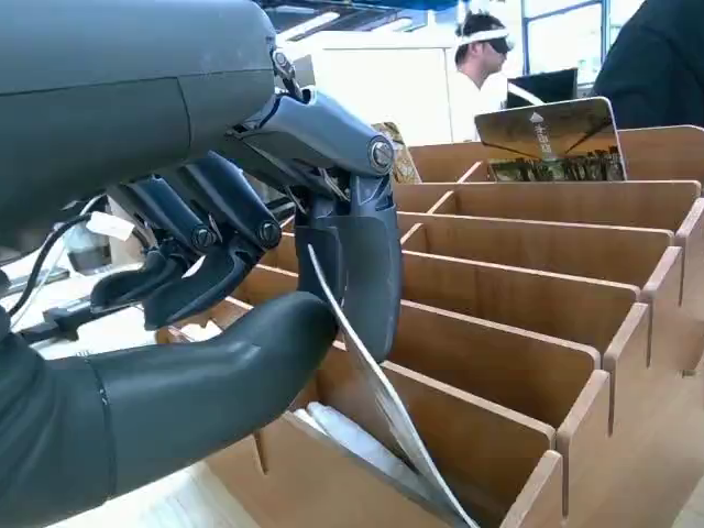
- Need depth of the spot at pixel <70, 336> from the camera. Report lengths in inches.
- 17.2 in.
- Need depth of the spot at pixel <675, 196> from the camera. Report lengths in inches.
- 6.0 in.
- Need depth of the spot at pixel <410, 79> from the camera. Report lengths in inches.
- 20.5 in.
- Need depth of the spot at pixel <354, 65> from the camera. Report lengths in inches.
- 18.6 in.
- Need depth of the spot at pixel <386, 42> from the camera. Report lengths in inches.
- 19.3 in.
